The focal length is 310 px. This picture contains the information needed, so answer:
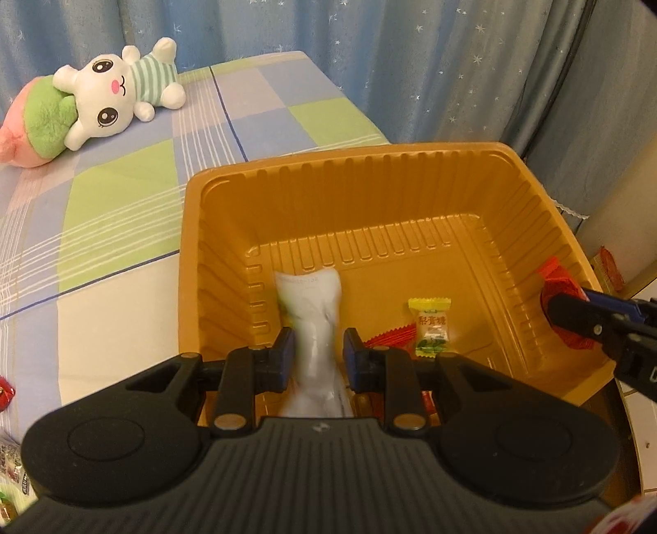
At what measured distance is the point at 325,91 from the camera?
0.38 m

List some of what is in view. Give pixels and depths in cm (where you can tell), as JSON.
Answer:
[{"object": "plush toy", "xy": [111, 99], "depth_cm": 28.5}, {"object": "orange tray", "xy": [534, 193], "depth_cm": 20.0}, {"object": "yellow candy", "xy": [431, 329], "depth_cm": 19.1}, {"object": "white pouch", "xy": [314, 312]}, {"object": "bed", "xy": [123, 197], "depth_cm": 26.8}]

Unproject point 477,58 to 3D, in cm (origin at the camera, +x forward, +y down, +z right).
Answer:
(72.6, -64.3, 50.1)

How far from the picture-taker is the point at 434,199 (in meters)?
0.25

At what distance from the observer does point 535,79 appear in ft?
2.31

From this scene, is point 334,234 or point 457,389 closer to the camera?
point 457,389

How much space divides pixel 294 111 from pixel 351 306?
0.859 feet

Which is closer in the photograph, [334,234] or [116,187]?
[334,234]

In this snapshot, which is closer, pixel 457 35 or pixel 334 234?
pixel 334 234

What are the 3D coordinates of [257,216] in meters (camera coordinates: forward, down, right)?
(0.223, -0.033, -0.047)

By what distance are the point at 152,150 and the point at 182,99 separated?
0.321ft

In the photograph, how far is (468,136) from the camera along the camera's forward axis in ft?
3.20

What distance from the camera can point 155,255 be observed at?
0.23 metres

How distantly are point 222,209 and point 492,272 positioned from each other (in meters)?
0.22

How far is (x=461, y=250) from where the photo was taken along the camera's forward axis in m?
0.24

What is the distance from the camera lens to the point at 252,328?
204 millimetres

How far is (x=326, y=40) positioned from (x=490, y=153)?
57.1 cm

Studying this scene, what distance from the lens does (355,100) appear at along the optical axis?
2.479ft
